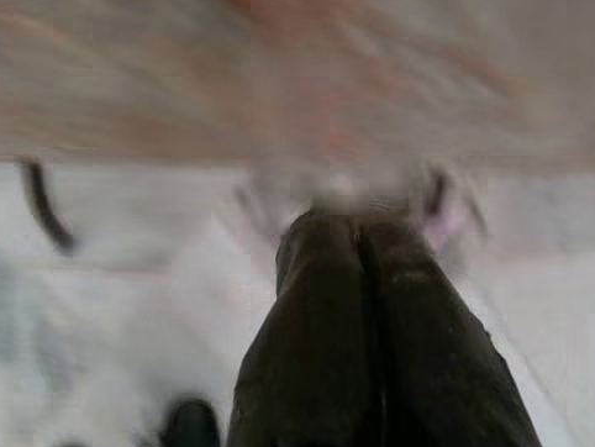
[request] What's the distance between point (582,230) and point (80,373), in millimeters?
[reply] roughly 763 millimeters
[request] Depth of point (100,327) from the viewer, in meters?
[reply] roughly 0.662 meters
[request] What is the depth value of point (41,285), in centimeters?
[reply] roughly 66.3 centimeters
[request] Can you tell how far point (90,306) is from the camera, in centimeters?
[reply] roughly 66.4 centimeters
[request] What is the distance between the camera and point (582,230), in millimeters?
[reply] roughly 770 millimeters
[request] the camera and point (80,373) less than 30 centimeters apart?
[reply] no
